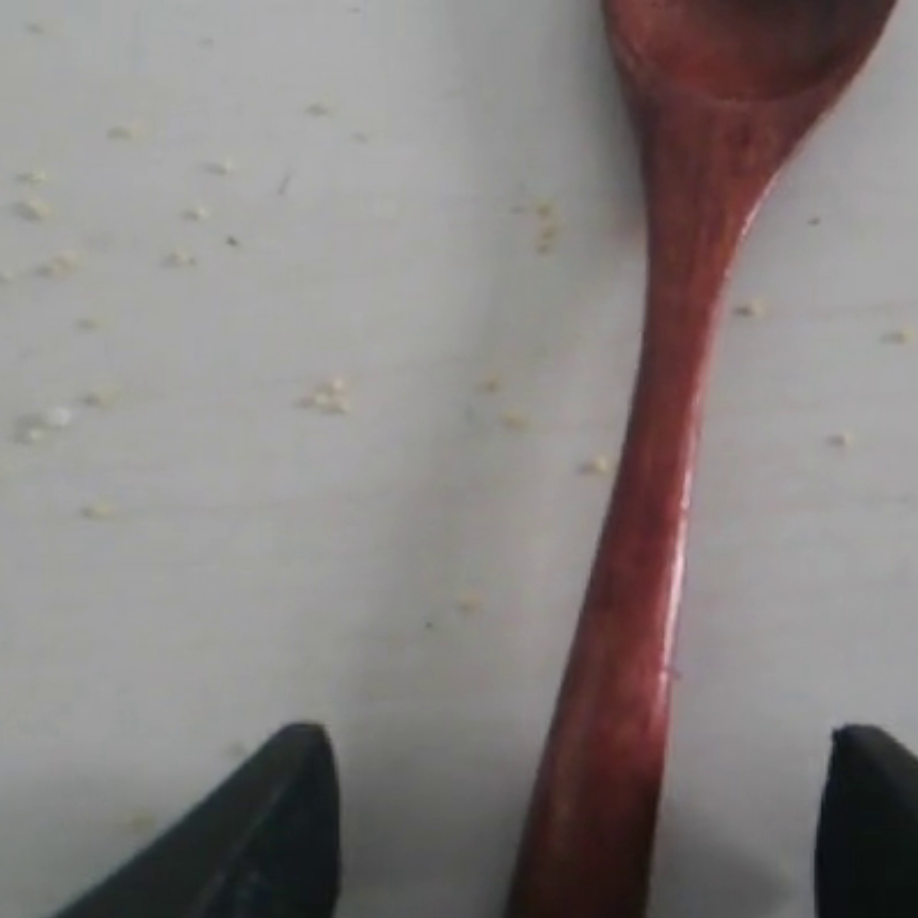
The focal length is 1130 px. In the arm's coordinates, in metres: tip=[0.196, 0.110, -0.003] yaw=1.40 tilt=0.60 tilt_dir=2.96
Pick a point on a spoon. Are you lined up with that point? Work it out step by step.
Spoon: pixel (732, 81)
Where the gripper would land if lowered vertically: (579, 807)
Gap right in the picture ≈ 0.019 m
Gap up in the picture ≈ 0.095 m
Picture right, in the arm's axes = (cos(yaw), sin(yaw)) = (cos(1.40), sin(1.40)) = (0.170, 0.985)
Picture up, in the arm's axes = (-sin(yaw), cos(yaw)) = (-0.985, 0.170)
Move = gap right × picture right + gap up × picture up = 0.019 × (0.170, 0.985) + 0.095 × (-0.985, 0.170) = (-0.090, 0.035) m
Target = tip + move = (0.196, 0.110) + (-0.090, 0.035) = (0.106, 0.145) m
Distance to move = √((-0.090)² + 0.035²) = 0.097 m
Lined up (within 0.02 m)? 0.097 ≥ 0.02, so no
